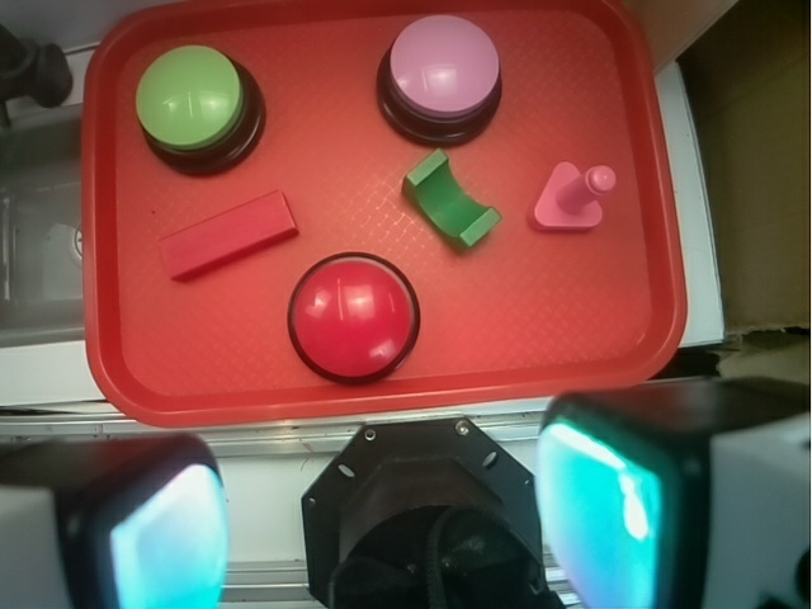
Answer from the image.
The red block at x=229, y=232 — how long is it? The length of the red block at x=229, y=232 is about 0.09 metres.
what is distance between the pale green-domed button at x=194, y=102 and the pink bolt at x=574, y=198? Going straight from the pale green-domed button at x=194, y=102 to the pink bolt covers 0.25 metres.
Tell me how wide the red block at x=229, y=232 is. To fit around the red block at x=229, y=232, the fingers should spread 0.03 metres.
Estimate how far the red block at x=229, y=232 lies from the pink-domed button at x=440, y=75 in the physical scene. As the crow flies, the pink-domed button at x=440, y=75 to the red block at x=229, y=232 is 0.17 metres.
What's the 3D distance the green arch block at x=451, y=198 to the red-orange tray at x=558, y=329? A string stretched from the green arch block at x=451, y=198 to the red-orange tray would measure 0.12 metres.
